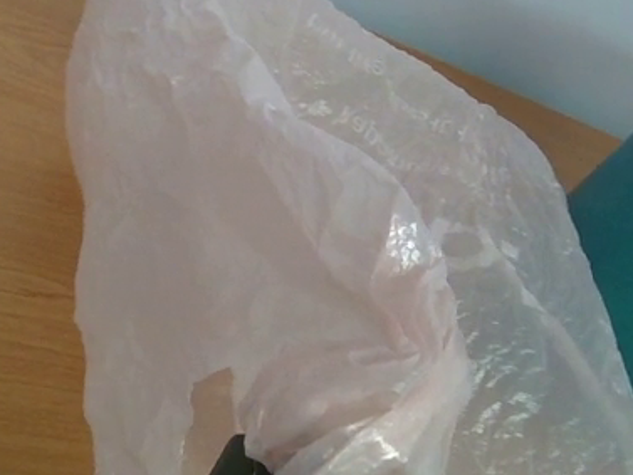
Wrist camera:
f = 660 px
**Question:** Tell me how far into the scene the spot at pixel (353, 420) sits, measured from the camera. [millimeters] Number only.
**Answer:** 85

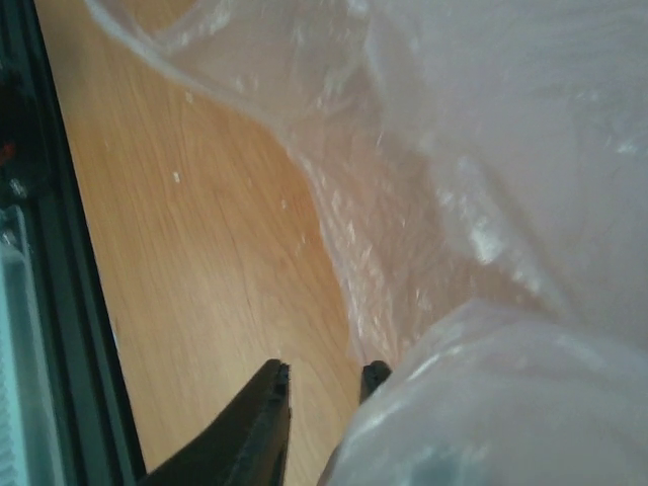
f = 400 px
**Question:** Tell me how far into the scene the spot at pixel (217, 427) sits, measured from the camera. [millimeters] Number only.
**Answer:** 64

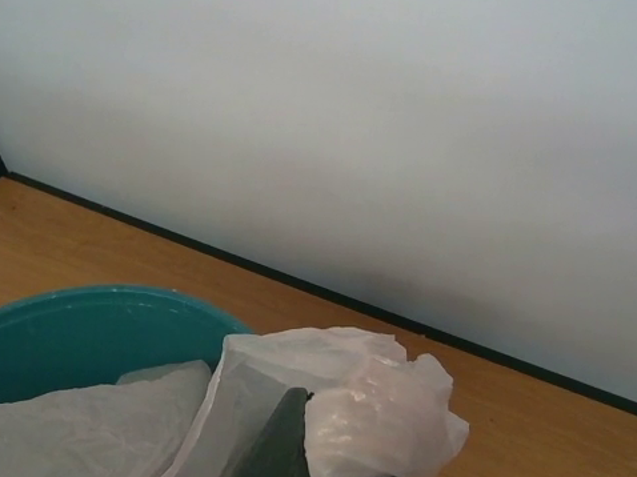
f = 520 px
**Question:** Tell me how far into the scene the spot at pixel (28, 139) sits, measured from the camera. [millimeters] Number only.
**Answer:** 792

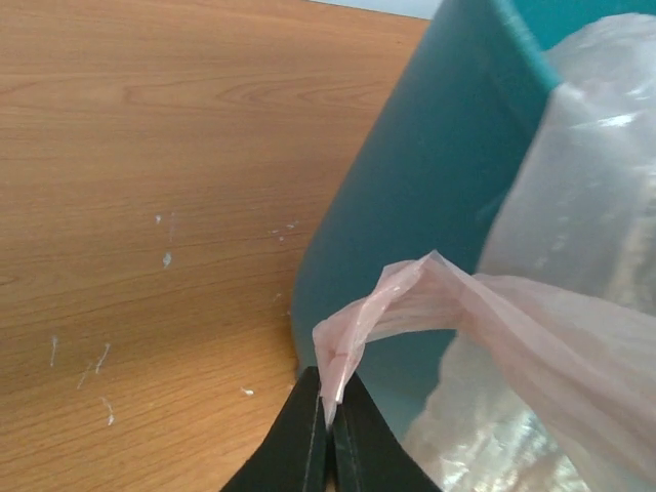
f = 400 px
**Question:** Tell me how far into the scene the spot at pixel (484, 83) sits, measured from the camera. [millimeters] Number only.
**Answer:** 105

